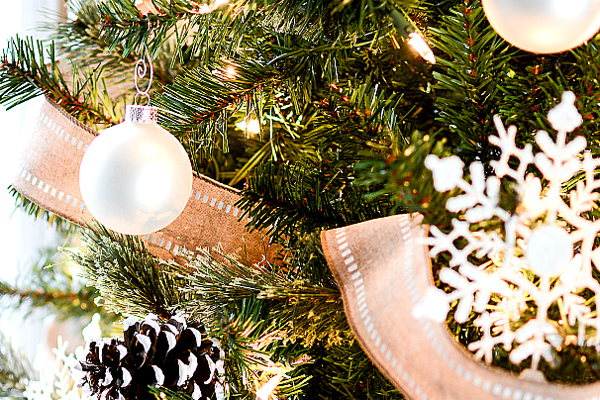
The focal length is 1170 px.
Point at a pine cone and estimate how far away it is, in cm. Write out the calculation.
Position in the image: (151, 364)
Edge pixels: (78, 374), (224, 355)
Apparent span = √((224 - 78)² + (374 - 355)²) = 147 px
Actual span ≈ 8.4 cm
Distance from the camera = focal length × actual span / apparent span = 1170 × 8.4 / 147 = 66.9 cm
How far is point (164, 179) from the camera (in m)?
0.598
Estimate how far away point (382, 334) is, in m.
0.538
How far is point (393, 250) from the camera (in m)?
0.535
